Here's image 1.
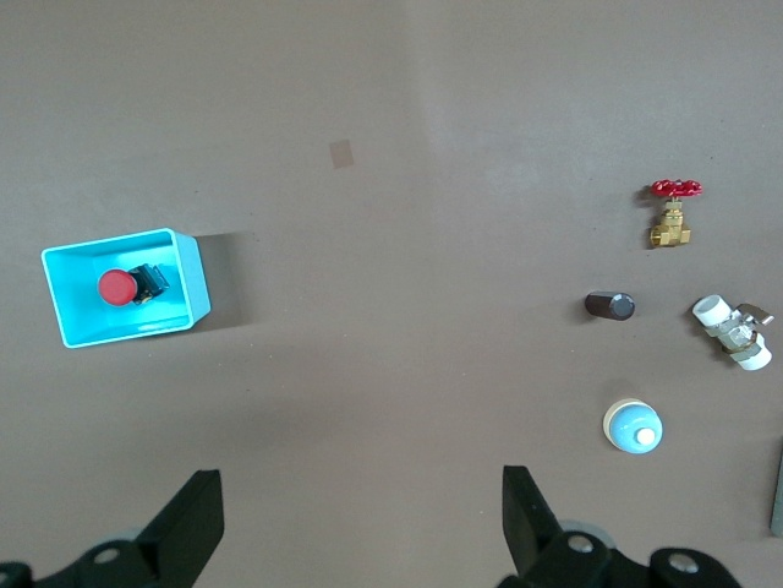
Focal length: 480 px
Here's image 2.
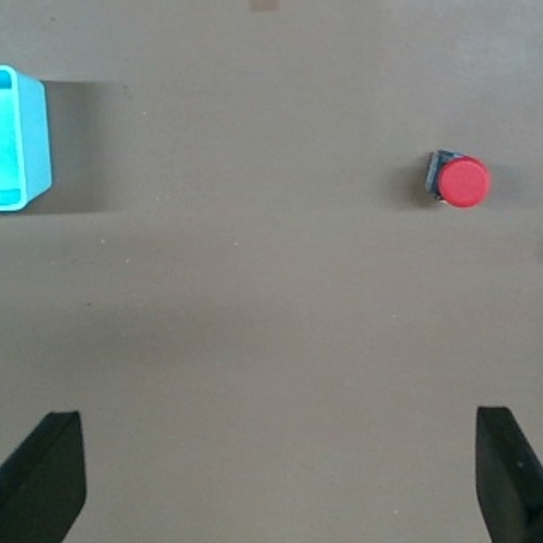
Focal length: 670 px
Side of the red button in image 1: left.
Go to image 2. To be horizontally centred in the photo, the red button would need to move left.
